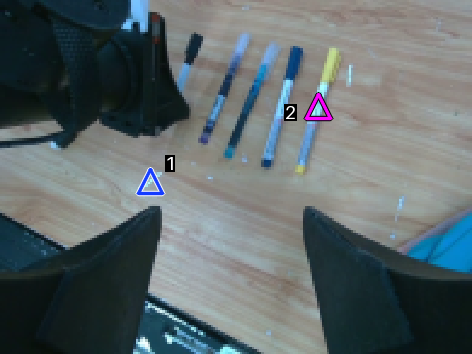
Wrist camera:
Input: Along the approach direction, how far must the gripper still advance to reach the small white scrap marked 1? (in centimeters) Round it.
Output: 13
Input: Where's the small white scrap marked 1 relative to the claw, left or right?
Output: left
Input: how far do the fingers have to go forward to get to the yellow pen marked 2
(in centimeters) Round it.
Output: 16
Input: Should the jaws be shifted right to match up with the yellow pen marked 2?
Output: yes
